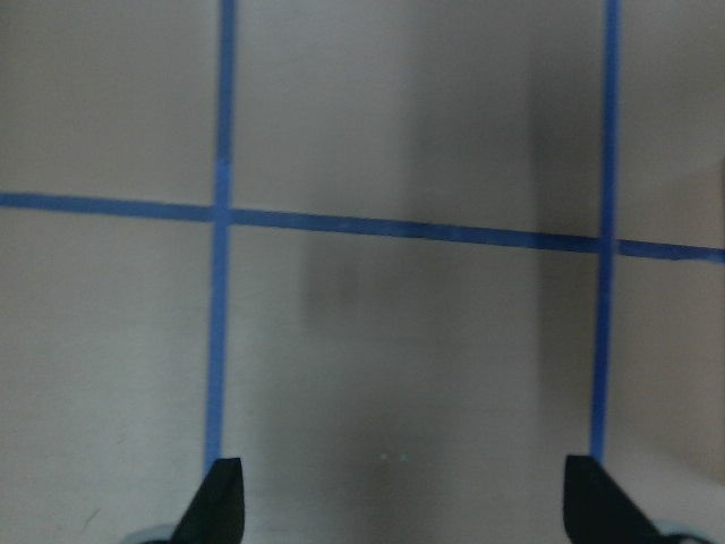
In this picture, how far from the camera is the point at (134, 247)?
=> Approximately 0.31m.
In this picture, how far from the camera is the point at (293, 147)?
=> Approximately 0.32m.
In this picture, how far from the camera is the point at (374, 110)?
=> Approximately 0.32m.
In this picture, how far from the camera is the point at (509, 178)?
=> Approximately 0.33m.
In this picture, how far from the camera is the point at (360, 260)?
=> Approximately 0.33m.
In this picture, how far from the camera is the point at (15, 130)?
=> Approximately 0.30m.
